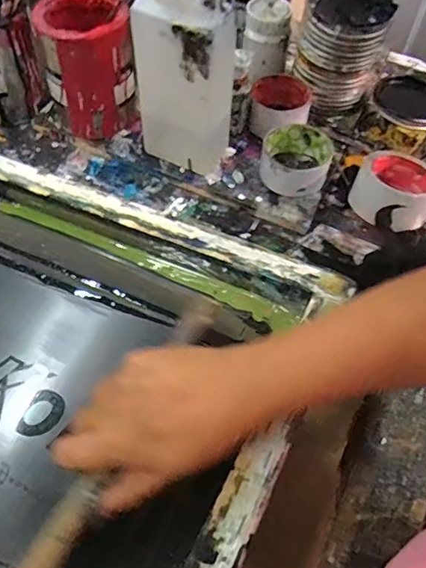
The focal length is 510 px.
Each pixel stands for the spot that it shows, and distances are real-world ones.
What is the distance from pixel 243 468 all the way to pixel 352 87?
1.647ft

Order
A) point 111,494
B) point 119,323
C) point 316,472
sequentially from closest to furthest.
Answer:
1. point 111,494
2. point 119,323
3. point 316,472

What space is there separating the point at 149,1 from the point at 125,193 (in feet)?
0.74

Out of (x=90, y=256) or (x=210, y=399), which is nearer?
(x=210, y=399)

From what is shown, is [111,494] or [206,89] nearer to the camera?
[111,494]

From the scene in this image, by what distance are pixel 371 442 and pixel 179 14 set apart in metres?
0.45

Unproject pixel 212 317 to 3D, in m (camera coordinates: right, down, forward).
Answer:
(0.000, 0.027, 0.414)

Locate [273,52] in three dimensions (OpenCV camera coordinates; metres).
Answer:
(0.081, -0.312, 0.681)

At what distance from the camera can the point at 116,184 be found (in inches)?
25.43

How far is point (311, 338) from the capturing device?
35.3 cm

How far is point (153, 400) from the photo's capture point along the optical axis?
0.34m

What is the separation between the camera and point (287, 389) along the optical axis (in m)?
0.35

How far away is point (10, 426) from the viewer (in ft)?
1.48

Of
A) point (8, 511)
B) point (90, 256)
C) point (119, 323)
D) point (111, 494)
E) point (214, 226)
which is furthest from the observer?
point (214, 226)

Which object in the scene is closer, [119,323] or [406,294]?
[406,294]

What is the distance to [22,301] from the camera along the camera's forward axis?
52.7 cm

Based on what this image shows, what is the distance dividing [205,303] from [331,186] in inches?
12.31

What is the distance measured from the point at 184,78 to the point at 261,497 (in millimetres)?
407

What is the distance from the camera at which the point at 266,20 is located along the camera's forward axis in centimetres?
66.0

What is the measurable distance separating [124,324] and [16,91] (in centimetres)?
38.5

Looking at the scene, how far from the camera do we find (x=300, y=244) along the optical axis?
0.60 m

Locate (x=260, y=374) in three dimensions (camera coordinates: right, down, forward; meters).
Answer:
(0.032, 0.061, 0.346)

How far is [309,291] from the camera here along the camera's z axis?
0.47 meters
